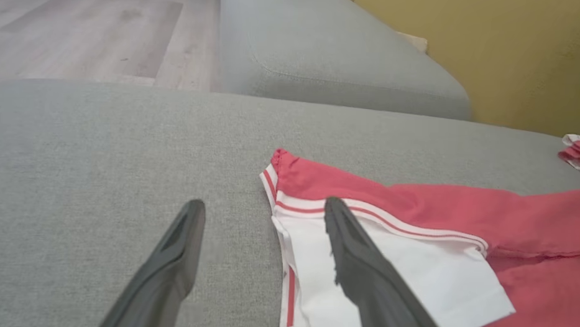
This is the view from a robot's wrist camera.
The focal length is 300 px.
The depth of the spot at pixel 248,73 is 637 mm.
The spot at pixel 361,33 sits 851 mm from the camera.
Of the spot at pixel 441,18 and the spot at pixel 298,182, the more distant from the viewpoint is the spot at pixel 441,18.
